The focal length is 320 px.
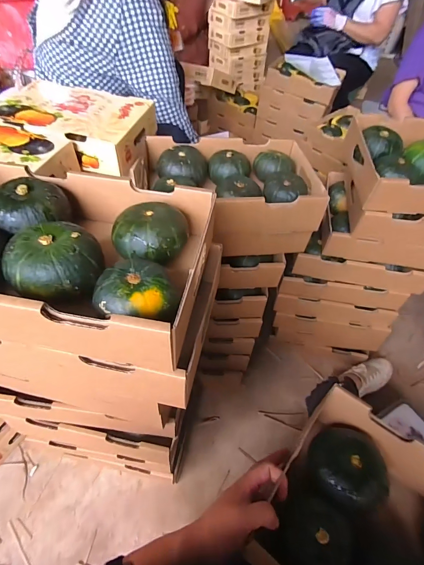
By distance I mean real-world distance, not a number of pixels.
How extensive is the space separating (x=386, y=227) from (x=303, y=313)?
293mm

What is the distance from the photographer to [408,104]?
132.3 centimetres

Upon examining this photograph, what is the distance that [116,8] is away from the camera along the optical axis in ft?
2.71

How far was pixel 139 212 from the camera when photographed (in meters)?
0.37

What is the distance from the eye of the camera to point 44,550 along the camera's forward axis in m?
0.64

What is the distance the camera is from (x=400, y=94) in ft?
4.33

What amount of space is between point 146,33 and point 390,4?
1.27 metres

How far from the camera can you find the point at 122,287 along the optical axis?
0.29m

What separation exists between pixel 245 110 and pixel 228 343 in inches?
49.98

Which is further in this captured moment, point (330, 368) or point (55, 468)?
point (330, 368)

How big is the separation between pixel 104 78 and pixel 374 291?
916mm

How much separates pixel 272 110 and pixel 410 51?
0.54 meters

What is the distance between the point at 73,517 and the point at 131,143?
0.83m

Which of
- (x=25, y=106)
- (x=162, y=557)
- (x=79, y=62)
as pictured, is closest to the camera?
(x=162, y=557)

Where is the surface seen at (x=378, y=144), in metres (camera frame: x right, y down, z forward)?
(0.317, -0.263, 0.628)

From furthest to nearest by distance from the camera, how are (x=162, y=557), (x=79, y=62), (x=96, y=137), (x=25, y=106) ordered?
(x=79, y=62)
(x=25, y=106)
(x=96, y=137)
(x=162, y=557)

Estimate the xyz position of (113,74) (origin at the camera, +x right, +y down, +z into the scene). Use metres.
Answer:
(-0.273, -0.574, 0.908)

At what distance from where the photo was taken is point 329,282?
0.76 meters

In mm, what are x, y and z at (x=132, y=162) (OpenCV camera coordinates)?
(-172, -257, 702)

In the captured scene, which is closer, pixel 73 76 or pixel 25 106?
pixel 25 106

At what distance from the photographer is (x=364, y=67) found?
174.9 centimetres

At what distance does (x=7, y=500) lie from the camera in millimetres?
687

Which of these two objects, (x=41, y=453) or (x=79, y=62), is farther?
(x=79, y=62)
